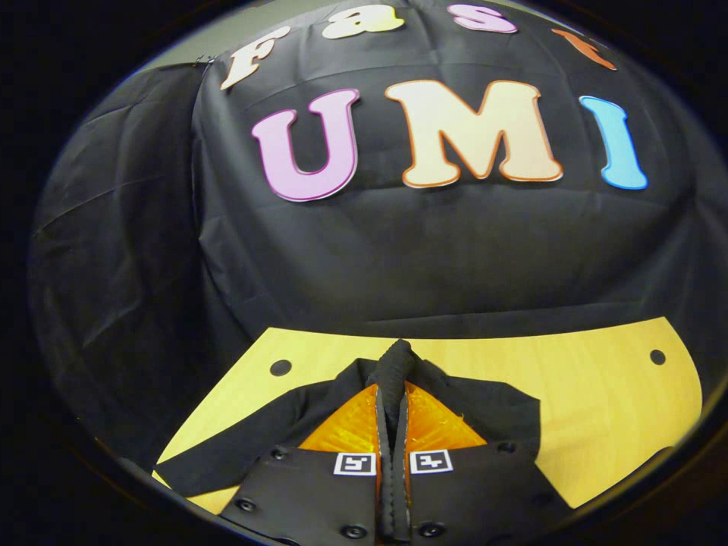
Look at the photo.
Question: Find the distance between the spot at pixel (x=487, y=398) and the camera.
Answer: 30.1 centimeters

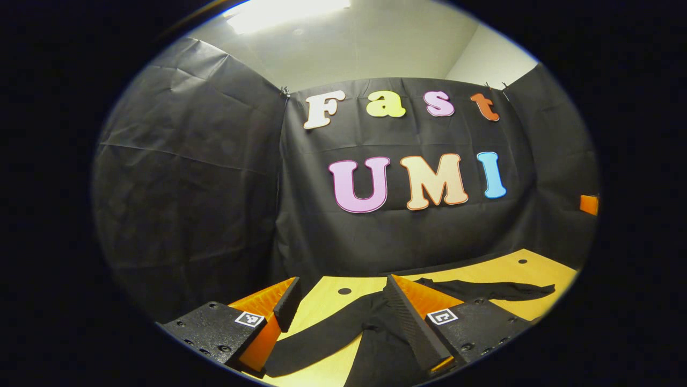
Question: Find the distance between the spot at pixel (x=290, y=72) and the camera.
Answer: 103.3 centimeters

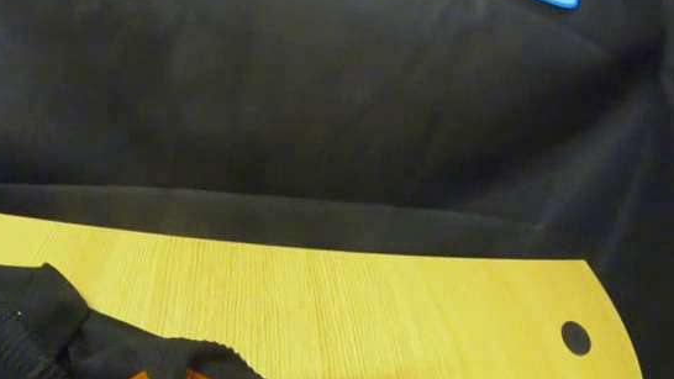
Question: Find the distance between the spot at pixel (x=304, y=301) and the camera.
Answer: 31.8 centimeters

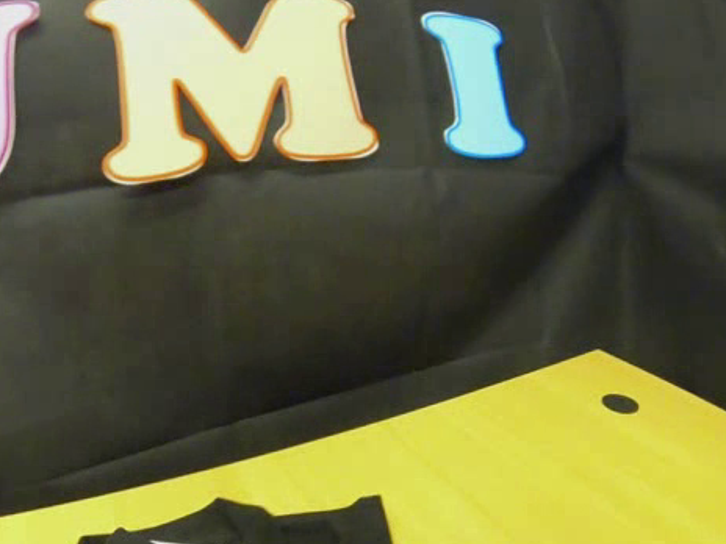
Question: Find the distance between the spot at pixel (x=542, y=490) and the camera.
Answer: 41.2 centimeters

